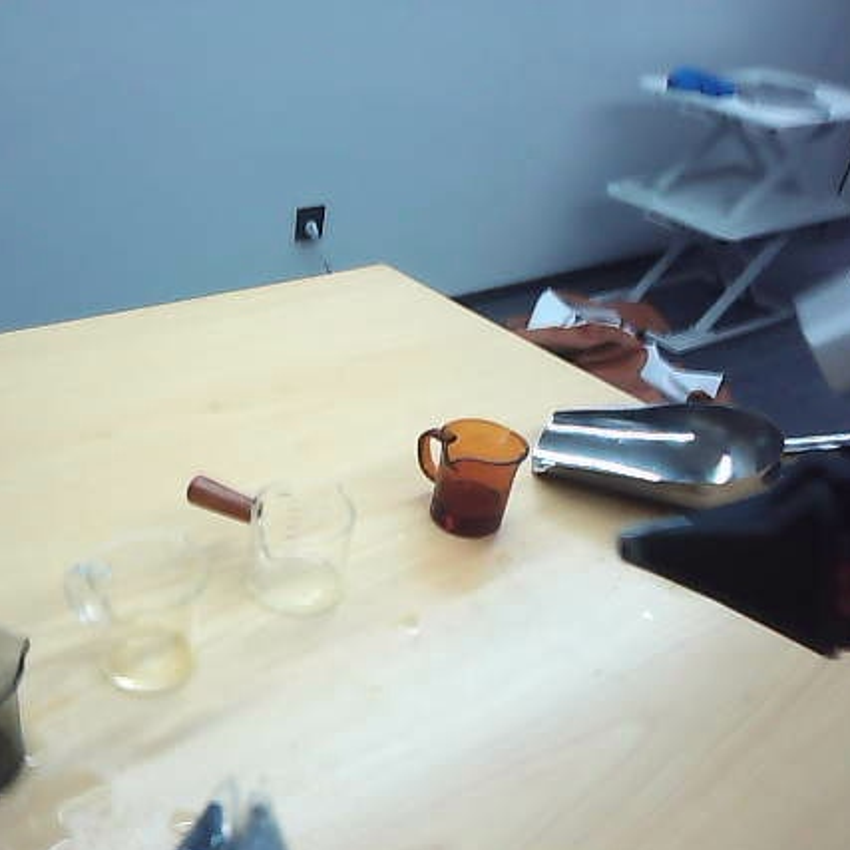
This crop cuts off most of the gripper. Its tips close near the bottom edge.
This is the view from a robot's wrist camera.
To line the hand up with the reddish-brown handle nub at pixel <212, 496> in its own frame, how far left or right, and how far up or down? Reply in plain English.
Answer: Go 59mm to the left and 190mm down.
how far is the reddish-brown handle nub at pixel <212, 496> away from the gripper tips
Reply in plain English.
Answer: Distance from the fingertips to the reddish-brown handle nub at pixel <212, 496>: 448mm.
